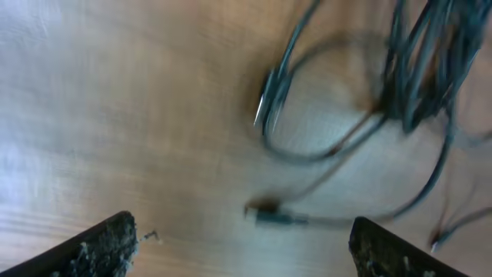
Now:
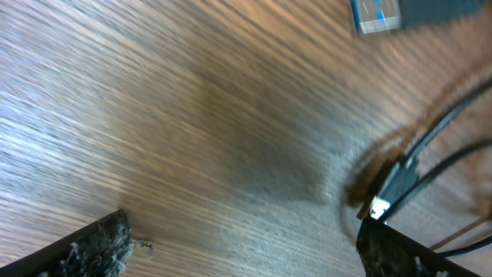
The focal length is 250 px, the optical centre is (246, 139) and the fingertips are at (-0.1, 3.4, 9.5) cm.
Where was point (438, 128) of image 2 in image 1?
[296, 35]
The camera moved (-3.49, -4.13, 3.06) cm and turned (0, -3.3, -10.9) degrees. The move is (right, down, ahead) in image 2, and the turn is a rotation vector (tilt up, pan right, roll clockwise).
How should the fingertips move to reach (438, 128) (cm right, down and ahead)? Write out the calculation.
In image 1: (296, 35)
Lens distortion: small
Corrected for the turn = (296, 35) rotated by (0, 3.3, 10.9) degrees = (330, 46)
Shift in x = 330 − 438 = -108 px
Pixels from centre = 330 − 246 = 84 px
Depth = (focal length × move right − pixels from centre × move ahead) / shift = (250 × (-3.49) − 84 × 3.06) / (-108) = (-872.5 − 257.04) / (-108) = -1129.54 / (-108) = 10.5 cm
Right of the camera = (x − centre x) × depth / focal length = (438 − 246) × 10.5 / 250 = 8.1 cm
Down from the camera = (y − centre y) × depth / focal length = (128 − 139) × 10.5 / 250 = -0.5 cm
Offset = (right, down, depth) − fingertips = (8.1, -0.5, 10.5) − (-0.1, 3.4, 9.5) = (8.2, -3.9, 1.0) cm
Between the fingers? no
